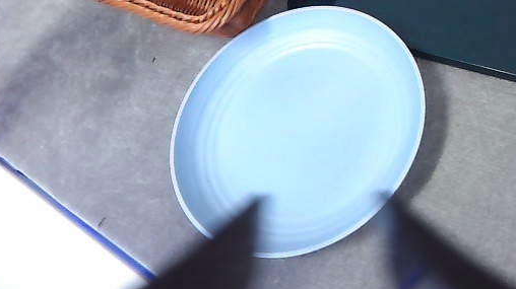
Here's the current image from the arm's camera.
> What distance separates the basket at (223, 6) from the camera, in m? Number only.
0.361
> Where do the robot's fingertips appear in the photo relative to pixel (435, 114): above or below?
below
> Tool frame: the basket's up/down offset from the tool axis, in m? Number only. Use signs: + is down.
-0.007
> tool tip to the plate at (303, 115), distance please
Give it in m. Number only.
0.235
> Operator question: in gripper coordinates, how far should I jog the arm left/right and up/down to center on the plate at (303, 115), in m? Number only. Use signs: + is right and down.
-0.014, 0.071
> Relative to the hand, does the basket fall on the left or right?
left
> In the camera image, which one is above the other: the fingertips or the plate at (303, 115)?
the plate at (303, 115)
